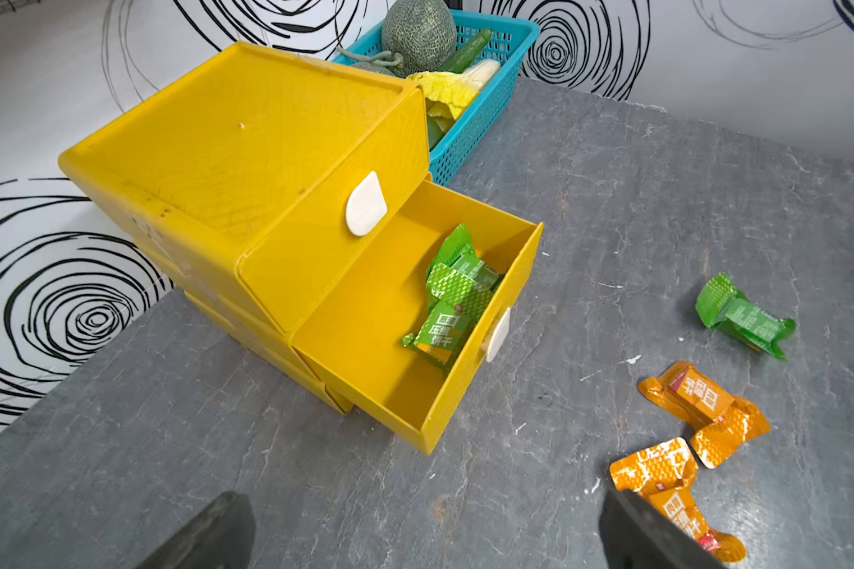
**Question:** sideways offset the drawer located at x=373, y=309 vs gripper
Tell me briefly.
**Answer:** Just about 4.6 cm to the left.

**Question:** what's the in-plane offset to the top white tab handle located at x=366, y=206 from the tool tip's line
Tell me briefly.
**Answer:** It needs 4.0 cm to the left and 2.0 cm up.

**Question:** How much approach distance remains between the fingertips and the drawer located at x=373, y=309? Tell me briefly.
**Answer:** Something like 23.9 cm.

**Question:** Tell me the sideways offset of the green cookie packet located at x=729, y=313 relative to the end effector. Tell me briefly.
**Answer:** Best guess: 30.5 cm to the right.

**Question:** From this vantage point, how far off is the green cookie packet located at x=729, y=313? Tell me briefly.
**Answer:** Roughly 37.6 cm from the viewpoint.

